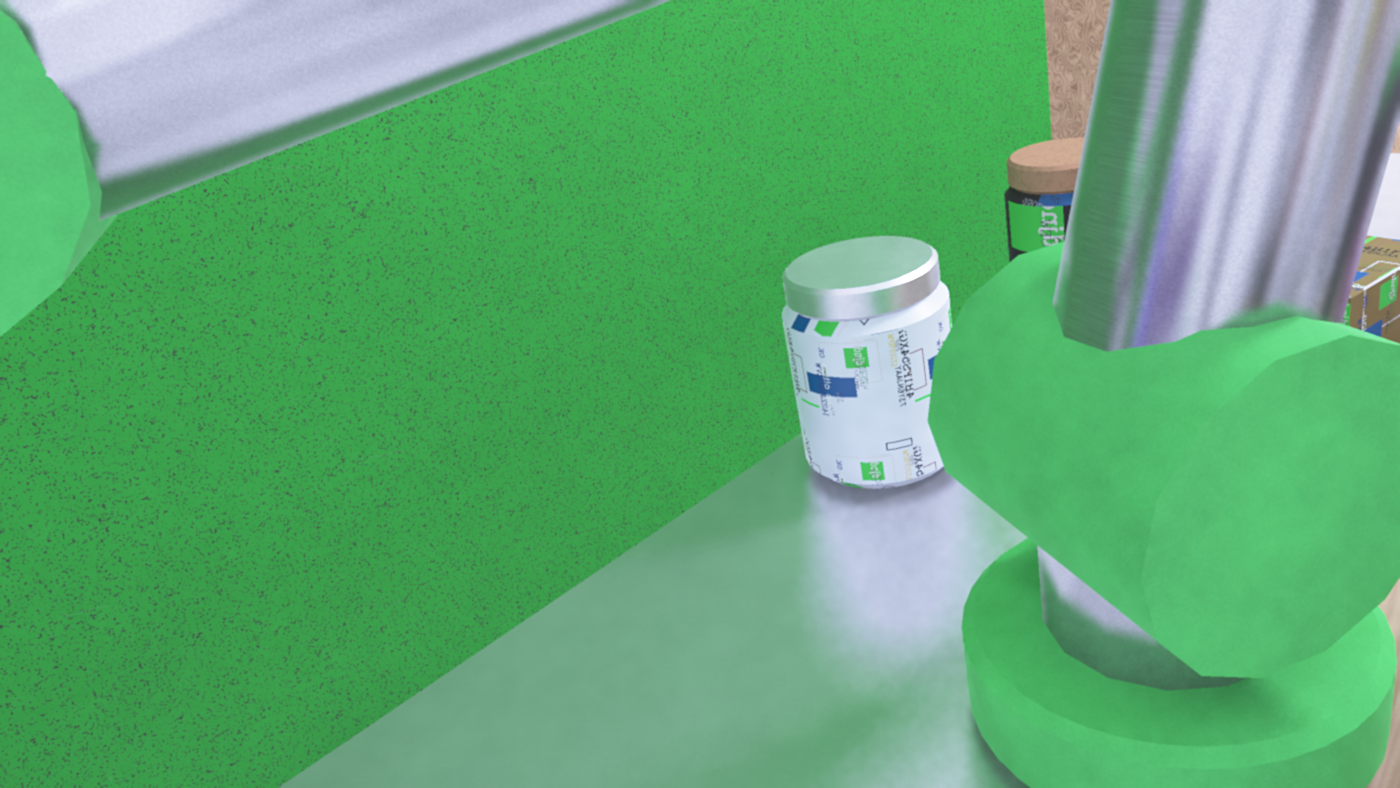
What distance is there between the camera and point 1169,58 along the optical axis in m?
0.26

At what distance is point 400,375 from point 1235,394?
42.7 cm

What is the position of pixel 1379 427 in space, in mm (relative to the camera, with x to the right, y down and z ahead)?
(166, 8, 264)

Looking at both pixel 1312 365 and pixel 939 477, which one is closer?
pixel 1312 365

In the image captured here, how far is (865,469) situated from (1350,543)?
234mm

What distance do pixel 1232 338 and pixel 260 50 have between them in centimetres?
23.5

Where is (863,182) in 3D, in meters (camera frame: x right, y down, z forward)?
(0.121, -0.156, 0.801)

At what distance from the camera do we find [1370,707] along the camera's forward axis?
0.959ft

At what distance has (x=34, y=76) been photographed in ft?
0.78

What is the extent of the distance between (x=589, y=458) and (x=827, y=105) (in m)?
0.30

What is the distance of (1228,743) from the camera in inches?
11.29

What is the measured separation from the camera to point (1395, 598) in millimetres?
373

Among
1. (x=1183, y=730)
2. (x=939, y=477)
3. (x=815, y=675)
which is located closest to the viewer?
(x=1183, y=730)

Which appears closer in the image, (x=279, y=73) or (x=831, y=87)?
(x=279, y=73)

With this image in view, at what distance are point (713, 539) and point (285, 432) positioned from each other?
0.717 feet

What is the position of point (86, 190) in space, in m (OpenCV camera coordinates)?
(-0.142, -0.047, 0.250)

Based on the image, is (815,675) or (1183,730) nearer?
(1183,730)

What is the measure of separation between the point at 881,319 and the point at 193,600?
348 mm

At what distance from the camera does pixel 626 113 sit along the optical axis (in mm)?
639

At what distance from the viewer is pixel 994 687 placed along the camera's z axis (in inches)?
12.83

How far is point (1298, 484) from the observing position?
0.26 meters

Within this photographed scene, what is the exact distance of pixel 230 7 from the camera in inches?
9.28

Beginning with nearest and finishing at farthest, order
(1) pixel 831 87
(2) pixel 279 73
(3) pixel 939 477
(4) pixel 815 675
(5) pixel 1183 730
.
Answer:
(2) pixel 279 73 → (5) pixel 1183 730 → (4) pixel 815 675 → (3) pixel 939 477 → (1) pixel 831 87
